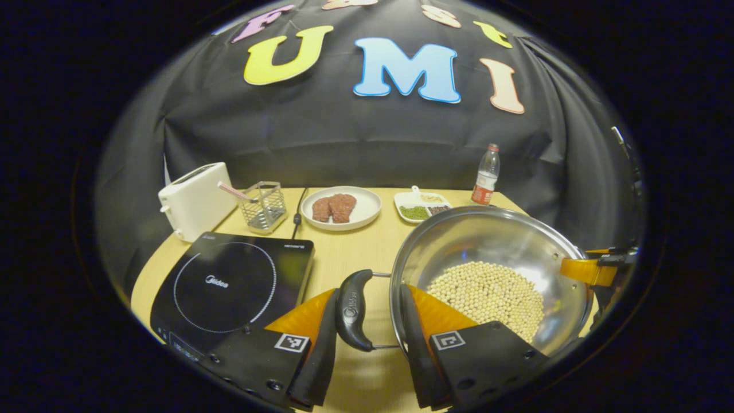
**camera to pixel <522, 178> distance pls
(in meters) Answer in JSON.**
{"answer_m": 0.60}

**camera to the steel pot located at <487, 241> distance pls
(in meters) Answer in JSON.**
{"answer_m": 0.23}

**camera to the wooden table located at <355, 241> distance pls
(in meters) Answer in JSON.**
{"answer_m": 0.39}

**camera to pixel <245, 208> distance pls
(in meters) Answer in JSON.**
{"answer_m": 0.38}

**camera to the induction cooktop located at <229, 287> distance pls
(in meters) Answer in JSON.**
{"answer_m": 0.19}

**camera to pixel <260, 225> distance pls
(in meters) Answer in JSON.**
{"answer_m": 0.39}

